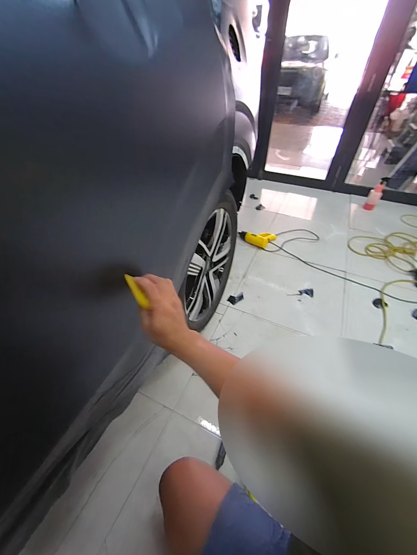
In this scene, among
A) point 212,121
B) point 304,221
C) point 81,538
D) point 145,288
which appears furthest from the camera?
point 304,221

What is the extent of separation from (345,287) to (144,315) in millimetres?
1372

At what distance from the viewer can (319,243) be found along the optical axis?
1.728m

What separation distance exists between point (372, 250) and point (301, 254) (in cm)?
47.7

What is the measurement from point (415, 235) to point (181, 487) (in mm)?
2301

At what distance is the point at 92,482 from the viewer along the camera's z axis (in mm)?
786

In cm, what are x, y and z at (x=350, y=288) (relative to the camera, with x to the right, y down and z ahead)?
(85.8, 6.8, 137.0)

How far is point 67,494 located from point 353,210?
2.792 meters

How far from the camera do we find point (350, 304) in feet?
4.285

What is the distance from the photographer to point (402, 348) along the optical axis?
3.789 feet

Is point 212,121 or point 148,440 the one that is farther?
point 148,440

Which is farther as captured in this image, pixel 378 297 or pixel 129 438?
pixel 378 297

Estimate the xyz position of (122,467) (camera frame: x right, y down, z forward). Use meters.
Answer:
(-0.315, 0.691, 0.825)

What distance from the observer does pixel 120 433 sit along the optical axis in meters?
0.871

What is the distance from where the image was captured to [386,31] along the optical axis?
1.663m

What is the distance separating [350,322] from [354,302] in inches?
5.42

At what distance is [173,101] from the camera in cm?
42.4

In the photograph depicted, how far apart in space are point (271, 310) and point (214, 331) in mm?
380

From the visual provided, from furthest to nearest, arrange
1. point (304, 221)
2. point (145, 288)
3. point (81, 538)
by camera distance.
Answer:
point (304, 221)
point (81, 538)
point (145, 288)

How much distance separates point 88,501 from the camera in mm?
759

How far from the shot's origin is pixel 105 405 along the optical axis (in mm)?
516

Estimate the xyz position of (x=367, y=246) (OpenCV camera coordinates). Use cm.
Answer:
(120.2, -23.6, 171.2)
